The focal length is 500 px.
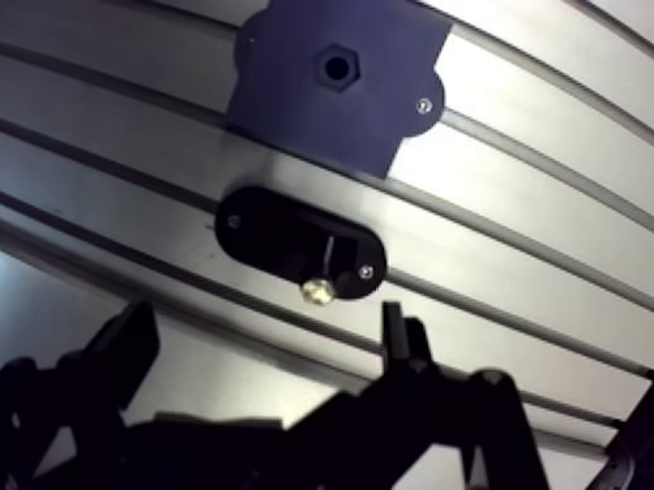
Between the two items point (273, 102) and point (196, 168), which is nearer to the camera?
point (273, 102)

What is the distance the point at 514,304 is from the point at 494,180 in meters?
0.082

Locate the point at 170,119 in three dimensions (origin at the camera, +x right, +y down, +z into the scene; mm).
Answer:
(-92, -74, 276)

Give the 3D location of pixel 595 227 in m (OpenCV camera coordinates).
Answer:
(0.169, -0.012, 0.282)

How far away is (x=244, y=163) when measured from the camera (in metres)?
0.283

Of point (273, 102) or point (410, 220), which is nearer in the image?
point (273, 102)

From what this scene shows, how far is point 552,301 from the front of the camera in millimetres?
300

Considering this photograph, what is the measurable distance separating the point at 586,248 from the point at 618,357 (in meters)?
0.101

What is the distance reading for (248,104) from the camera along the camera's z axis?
20.3 cm

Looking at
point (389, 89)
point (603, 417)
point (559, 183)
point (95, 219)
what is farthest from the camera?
point (603, 417)

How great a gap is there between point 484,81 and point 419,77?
0.084 m

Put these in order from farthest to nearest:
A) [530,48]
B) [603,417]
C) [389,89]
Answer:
[603,417] > [530,48] > [389,89]

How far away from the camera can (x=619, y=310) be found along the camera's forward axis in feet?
0.985

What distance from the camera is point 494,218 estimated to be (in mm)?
284

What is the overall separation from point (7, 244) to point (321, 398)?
0.802ft

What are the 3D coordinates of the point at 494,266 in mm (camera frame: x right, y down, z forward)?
(102, 13, 295)

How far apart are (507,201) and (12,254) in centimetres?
32.5

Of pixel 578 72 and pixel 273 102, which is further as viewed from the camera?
pixel 578 72

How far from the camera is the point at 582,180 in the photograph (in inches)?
11.01

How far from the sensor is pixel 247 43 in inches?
9.91

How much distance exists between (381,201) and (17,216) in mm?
249

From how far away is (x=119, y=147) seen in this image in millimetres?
283

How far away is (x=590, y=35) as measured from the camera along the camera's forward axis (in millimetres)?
246
